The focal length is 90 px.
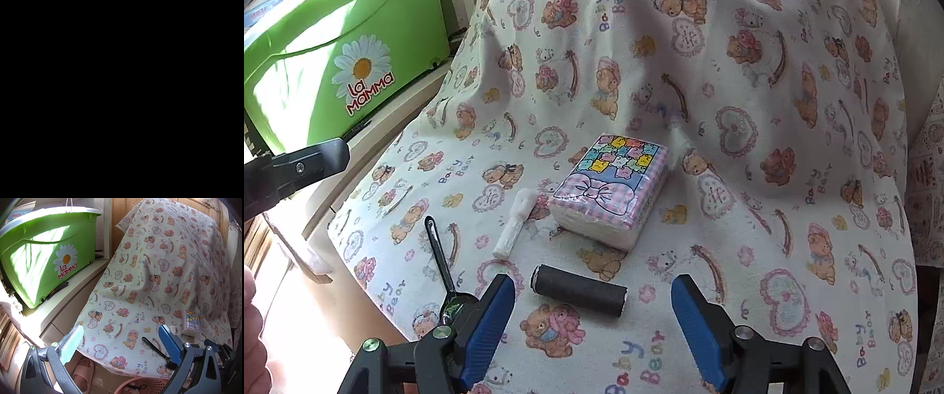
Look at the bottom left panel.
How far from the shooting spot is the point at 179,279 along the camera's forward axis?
0.218m

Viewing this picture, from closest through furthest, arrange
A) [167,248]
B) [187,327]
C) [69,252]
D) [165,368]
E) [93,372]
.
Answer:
[165,368] < [187,327] < [167,248] < [69,252] < [93,372]

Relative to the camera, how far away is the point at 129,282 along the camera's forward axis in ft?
0.930

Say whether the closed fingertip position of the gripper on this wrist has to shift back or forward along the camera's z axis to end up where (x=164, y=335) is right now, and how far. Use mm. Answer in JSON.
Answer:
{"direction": "back", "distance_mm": 42}

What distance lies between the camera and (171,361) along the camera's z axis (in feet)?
0.453

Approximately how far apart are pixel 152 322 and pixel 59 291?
31.1 centimetres

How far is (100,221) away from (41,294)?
0.441 meters

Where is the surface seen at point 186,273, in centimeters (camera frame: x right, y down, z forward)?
(18.1, -7.0, 20.1)

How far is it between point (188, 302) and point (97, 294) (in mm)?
278

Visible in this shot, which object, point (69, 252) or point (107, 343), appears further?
point (69, 252)

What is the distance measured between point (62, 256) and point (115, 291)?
21.1cm

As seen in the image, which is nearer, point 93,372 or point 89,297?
point 89,297

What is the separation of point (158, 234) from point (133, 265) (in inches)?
5.56

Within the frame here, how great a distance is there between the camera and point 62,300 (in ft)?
0.813

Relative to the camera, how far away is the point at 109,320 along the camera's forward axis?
0.226 m

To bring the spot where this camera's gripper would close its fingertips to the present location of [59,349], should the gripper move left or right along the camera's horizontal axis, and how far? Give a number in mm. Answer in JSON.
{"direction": "left", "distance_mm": 53}

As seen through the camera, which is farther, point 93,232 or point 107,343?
point 93,232

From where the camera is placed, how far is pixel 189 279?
203mm

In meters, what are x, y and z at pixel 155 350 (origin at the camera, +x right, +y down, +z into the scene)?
(0.075, 0.112, 0.166)

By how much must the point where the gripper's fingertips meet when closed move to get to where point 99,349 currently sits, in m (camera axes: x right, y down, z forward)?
(-0.043, 0.070, 0.040)

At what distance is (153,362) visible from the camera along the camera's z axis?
0.484ft

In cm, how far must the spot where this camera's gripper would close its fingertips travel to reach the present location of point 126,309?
12.2

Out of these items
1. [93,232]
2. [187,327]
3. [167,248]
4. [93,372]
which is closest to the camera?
[187,327]

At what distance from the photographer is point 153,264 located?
0.772ft

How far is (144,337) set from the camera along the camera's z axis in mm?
188

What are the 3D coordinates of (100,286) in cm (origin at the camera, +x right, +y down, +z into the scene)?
(-7.0, -4.4, 32.0)

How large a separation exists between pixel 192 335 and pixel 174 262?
0.203 m
